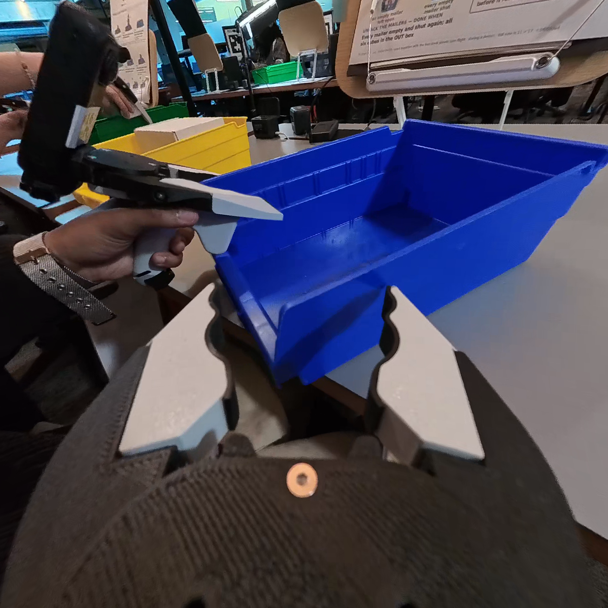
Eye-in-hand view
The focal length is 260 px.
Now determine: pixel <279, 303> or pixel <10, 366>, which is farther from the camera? pixel <10, 366>
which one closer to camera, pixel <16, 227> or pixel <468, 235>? pixel <468, 235>
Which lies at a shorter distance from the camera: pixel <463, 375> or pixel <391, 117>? pixel <463, 375>
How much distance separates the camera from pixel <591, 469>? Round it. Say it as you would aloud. fourteen centimetres
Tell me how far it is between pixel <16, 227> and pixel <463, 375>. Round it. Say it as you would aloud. one hundred six centimetres
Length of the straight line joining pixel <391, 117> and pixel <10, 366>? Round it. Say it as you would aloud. three hundred sixty-five centimetres
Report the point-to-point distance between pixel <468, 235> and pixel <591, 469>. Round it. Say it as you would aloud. fifteen centimetres
